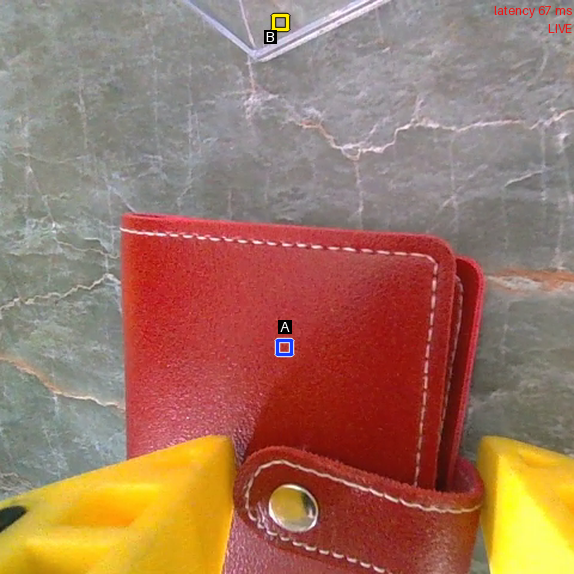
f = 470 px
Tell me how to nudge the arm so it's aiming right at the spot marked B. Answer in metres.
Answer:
left 0.016 meters / up 0.079 meters
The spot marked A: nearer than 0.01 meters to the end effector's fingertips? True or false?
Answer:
false
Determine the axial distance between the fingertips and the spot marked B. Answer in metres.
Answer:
0.043 meters
